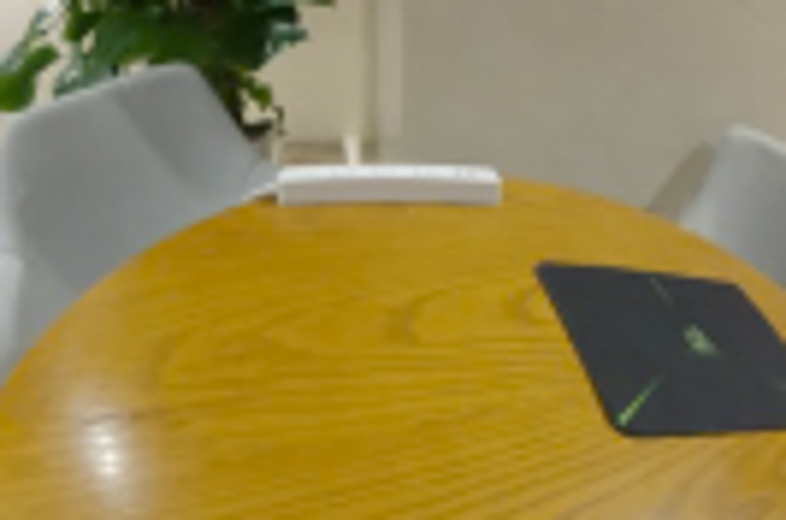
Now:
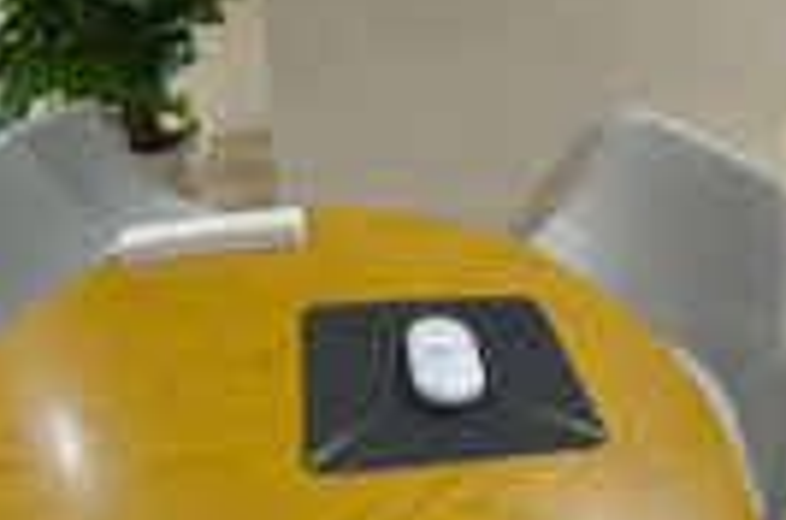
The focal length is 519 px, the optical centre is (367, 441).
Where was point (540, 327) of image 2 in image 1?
[753, 312]
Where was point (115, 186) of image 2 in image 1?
[217, 155]
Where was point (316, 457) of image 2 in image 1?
[622, 417]
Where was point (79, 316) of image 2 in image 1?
[239, 249]
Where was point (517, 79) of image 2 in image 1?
[639, 87]
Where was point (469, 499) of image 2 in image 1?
[768, 469]
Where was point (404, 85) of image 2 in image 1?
[537, 79]
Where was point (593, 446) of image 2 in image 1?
out of view
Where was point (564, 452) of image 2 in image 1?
out of view
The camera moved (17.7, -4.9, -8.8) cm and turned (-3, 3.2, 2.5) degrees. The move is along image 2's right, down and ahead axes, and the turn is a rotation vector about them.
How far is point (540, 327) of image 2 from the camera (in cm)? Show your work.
In image 1: (753, 312)
Lens distortion: too large to triangulate
Estimated depth ≈ 48.6 cm
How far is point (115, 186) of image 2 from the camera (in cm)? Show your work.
In image 1: (217, 155)
Lens distortion: too large to triangulate
Estimated depth ≈ 96.9 cm
